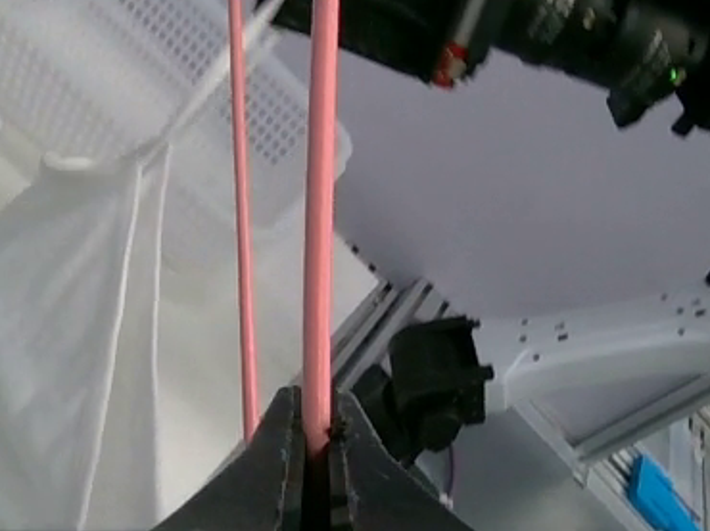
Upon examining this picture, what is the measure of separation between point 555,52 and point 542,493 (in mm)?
580

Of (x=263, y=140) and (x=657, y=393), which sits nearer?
(x=263, y=140)

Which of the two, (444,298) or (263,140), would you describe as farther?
(444,298)

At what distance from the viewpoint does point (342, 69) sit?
87.2 centimetres

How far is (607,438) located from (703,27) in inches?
25.05

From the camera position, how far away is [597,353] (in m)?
0.548

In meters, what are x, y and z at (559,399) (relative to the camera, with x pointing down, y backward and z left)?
(0.164, -0.907, -0.248)

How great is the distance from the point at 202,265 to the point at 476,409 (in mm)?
261

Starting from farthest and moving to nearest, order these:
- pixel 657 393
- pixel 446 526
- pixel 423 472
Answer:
1. pixel 657 393
2. pixel 423 472
3. pixel 446 526

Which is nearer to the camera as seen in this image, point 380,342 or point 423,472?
point 423,472

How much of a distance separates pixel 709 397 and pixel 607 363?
0.372 meters

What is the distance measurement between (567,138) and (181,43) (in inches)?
16.34

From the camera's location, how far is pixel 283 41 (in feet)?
2.880

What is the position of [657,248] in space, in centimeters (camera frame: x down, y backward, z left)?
(-1.8, -82.4, -32.8)

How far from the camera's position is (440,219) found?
0.898 metres

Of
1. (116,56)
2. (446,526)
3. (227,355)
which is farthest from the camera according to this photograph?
(116,56)

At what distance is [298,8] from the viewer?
13.60 inches

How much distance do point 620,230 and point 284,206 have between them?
37.0cm

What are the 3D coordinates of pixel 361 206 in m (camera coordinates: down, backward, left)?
(-0.072, -0.928, -0.008)

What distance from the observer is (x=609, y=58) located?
1.189ft

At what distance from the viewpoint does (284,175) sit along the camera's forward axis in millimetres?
787

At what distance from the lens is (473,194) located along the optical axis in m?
0.874

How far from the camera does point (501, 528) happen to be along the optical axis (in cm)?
72.5
